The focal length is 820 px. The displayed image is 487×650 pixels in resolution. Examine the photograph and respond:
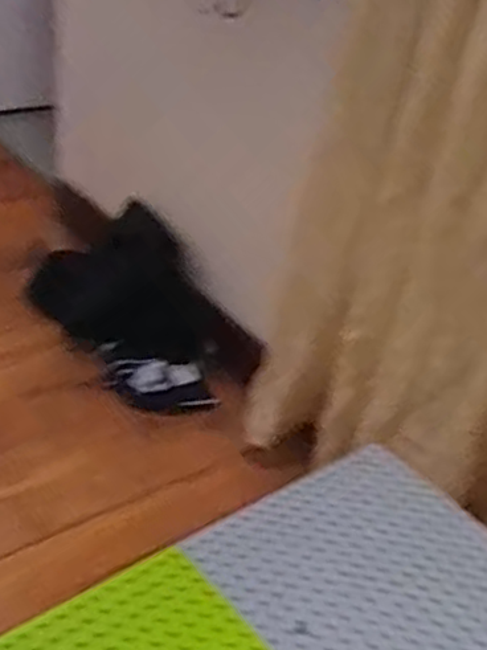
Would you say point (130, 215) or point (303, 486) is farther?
point (130, 215)

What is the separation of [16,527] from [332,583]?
0.54m

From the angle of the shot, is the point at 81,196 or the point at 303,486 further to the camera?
the point at 81,196

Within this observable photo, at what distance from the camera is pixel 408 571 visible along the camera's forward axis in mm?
719

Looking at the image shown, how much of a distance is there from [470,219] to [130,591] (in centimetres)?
47.9

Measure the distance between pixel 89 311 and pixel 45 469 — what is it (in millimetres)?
398

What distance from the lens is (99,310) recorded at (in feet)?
4.91

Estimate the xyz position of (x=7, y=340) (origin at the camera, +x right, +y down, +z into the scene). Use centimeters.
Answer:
(-41.1, 2.8, 141.5)

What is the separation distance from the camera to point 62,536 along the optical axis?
42.39 inches

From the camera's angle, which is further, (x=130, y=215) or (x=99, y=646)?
(x=130, y=215)

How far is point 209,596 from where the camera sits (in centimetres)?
67.5

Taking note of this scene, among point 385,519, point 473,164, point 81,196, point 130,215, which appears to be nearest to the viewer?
point 385,519

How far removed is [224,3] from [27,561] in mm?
777

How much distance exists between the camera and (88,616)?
2.102ft

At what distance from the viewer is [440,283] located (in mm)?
897

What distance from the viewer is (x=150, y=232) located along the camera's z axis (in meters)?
1.45

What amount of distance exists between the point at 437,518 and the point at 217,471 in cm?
48.3

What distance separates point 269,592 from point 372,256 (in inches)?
18.09

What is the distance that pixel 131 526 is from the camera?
112.1cm

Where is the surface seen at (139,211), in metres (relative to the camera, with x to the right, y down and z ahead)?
(-0.179, -0.194, 1.416)

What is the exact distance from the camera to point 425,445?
918 mm

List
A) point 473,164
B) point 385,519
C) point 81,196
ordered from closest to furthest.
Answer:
point 385,519
point 473,164
point 81,196

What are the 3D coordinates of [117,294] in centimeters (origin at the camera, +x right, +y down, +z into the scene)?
(-23.0, -5.4, 148.6)
